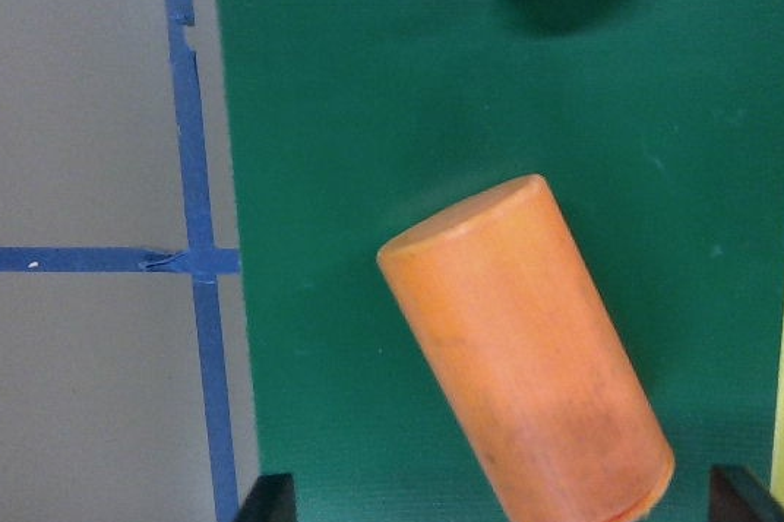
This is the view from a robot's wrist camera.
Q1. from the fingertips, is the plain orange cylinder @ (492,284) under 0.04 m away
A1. nope

